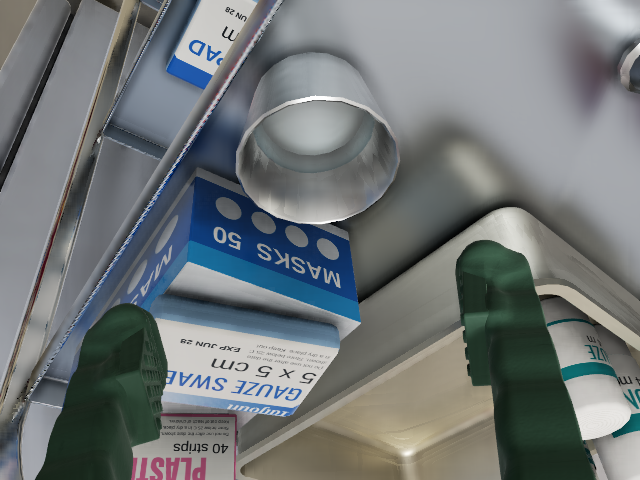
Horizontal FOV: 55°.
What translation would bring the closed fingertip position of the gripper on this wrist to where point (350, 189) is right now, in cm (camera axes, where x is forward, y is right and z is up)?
(9.2, 1.6, 4.2)

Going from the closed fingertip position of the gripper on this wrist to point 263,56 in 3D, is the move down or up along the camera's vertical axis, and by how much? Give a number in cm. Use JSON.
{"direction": "up", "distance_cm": 9.5}

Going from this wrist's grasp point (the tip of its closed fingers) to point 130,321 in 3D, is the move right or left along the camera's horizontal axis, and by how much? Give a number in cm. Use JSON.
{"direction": "left", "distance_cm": 4.6}

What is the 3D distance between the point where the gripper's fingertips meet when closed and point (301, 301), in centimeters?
9.9

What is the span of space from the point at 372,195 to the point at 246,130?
6.1cm

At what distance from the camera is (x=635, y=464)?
339mm

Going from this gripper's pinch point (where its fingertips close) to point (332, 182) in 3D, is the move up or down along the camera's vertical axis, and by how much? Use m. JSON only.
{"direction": "up", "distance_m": 0.046}

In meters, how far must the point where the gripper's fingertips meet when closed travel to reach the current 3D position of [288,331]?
0.097

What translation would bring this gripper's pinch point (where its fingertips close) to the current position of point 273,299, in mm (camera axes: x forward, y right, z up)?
(95, -17, -5)

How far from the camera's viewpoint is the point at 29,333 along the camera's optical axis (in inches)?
16.73

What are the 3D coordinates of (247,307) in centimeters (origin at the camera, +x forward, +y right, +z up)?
(27.0, -3.2, -3.0)

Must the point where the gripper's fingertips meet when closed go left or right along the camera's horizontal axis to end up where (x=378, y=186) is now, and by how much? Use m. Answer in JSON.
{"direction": "right", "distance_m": 0.027}

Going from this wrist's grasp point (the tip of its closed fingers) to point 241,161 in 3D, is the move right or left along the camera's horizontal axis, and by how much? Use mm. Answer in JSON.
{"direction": "left", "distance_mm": 27}

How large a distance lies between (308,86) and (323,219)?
6.1cm

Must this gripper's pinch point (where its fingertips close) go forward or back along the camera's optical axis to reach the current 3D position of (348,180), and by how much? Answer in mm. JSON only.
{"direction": "forward", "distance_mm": 95}

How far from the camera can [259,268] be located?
0.268 metres

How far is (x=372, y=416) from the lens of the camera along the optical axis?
47.6 centimetres

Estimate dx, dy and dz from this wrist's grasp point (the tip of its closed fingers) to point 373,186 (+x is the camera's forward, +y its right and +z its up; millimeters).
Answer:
(83, 25, 43)

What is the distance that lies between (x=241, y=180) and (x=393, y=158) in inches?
2.36

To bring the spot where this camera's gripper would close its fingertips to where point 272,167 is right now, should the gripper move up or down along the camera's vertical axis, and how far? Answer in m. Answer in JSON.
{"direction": "up", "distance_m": 0.052}
